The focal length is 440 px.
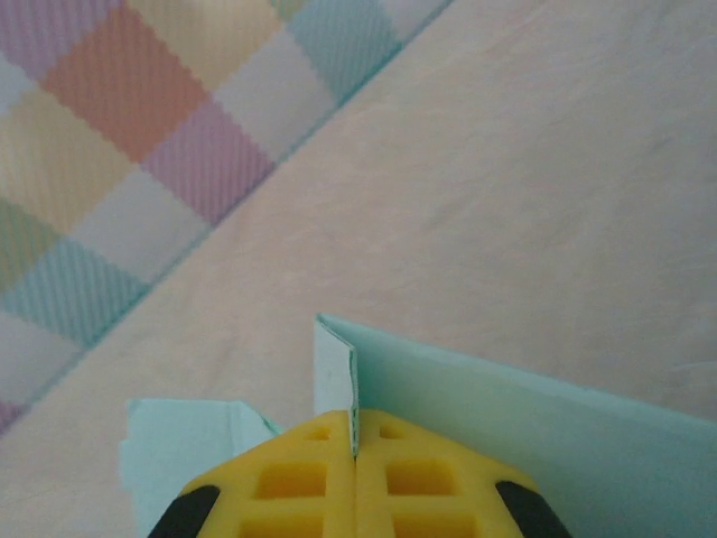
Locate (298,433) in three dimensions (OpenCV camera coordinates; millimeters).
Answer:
(-10, 29, 80)

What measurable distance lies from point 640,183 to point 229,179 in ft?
1.107

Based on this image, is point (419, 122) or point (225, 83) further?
point (225, 83)

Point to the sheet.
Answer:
(179,448)

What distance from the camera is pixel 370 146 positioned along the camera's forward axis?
1.182ft

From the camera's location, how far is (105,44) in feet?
1.070

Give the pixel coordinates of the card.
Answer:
(527, 419)

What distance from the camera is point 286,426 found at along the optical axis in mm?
259

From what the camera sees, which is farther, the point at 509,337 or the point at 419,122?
the point at 419,122

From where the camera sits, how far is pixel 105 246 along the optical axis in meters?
0.401

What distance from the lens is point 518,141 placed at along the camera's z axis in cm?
28.4

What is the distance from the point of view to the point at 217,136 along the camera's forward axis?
0.400m

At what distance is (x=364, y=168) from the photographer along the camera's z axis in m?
0.349

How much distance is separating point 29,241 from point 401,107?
333mm

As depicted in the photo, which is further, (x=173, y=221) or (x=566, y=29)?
(x=173, y=221)

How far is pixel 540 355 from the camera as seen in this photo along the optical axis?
0.681ft

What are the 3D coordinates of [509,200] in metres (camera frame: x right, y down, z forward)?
(0.094, -0.042, 0.263)

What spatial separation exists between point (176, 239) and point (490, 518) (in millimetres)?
425

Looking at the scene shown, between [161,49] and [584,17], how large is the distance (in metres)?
0.319
